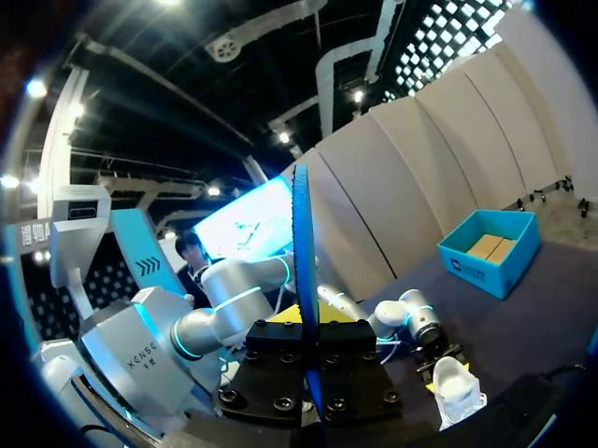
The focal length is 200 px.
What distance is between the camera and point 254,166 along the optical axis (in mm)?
5469

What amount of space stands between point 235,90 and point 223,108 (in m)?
0.527

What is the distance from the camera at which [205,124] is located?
354.8 centimetres

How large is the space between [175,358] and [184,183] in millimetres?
5706

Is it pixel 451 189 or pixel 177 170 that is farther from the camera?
pixel 177 170

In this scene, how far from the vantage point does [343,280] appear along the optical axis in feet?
7.246

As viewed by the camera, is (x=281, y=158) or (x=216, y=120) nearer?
(x=216, y=120)

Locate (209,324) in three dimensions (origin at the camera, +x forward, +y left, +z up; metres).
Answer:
(0.355, 0.227, -0.209)

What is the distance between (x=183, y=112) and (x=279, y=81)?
2.272 metres

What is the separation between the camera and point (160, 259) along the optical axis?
6.482 ft

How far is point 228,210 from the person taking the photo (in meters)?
1.765

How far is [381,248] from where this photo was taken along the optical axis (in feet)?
6.481

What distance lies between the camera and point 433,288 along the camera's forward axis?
27.31 inches

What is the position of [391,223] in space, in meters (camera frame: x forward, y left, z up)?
(1.880, -0.802, 0.061)

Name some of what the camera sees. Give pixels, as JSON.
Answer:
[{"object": "insole", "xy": [304, 281]}]

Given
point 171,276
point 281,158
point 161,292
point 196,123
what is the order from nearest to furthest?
point 161,292
point 171,276
point 196,123
point 281,158

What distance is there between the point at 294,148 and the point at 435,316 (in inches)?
236.66

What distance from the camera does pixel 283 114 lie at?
4.739 metres
